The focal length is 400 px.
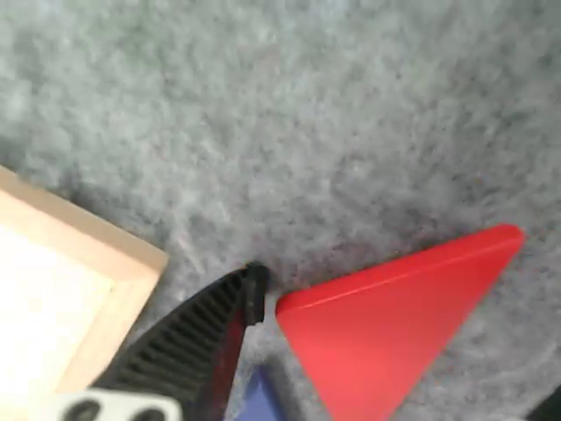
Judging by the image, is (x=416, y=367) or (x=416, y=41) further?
(x=416, y=367)

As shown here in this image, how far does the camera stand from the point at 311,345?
4.87 inches

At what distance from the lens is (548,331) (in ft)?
0.421

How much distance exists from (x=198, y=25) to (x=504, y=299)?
119 mm

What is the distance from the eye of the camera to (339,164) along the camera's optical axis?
11.2 centimetres

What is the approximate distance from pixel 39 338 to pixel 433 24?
14.4 centimetres

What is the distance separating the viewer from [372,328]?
0.124m

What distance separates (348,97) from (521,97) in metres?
0.044

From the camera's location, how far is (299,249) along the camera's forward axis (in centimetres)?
12.2

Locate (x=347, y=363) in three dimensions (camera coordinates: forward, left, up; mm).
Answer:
(131, -23, -51)

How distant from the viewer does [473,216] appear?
4.59 inches

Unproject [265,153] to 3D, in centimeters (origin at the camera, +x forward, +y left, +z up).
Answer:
(11.2, 0.3, 1.5)

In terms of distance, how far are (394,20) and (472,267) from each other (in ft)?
0.226

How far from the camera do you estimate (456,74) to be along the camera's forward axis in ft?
0.329

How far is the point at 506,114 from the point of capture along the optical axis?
0.104 metres
